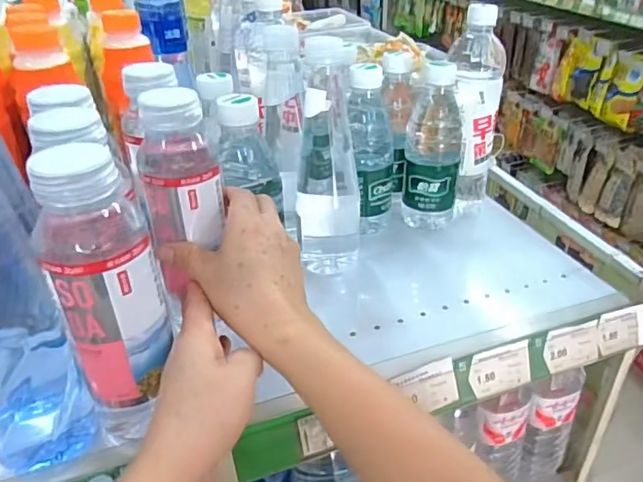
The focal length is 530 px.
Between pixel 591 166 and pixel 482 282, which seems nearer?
pixel 482 282

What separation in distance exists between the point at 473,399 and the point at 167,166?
0.968ft

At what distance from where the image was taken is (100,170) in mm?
284

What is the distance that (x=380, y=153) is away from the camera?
0.549 m

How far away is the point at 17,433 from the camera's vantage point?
336mm

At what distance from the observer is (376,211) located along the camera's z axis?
573 mm

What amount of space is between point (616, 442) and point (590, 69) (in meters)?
1.410

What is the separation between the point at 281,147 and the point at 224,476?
27.7 cm

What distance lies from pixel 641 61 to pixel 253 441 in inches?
73.72

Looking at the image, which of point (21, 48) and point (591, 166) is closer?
point (21, 48)

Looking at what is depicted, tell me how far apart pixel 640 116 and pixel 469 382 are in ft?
5.644

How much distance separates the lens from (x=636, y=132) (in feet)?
5.822

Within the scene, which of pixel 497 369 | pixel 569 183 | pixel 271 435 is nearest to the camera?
pixel 271 435

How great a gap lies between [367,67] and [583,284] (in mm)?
295

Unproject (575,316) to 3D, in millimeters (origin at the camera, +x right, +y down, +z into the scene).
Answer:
(226, 67, 456)

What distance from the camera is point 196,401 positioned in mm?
289

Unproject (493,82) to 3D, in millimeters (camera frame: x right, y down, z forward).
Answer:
(179, -164, 542)

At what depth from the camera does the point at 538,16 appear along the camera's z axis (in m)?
2.117

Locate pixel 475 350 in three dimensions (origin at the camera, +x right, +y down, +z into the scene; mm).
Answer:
(125, 88, 421)

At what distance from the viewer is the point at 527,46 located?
2.213 metres

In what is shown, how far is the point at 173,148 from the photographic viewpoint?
38.1cm

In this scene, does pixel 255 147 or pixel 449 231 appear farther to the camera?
pixel 449 231

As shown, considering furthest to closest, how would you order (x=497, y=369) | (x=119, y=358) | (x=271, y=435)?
(x=497, y=369), (x=271, y=435), (x=119, y=358)
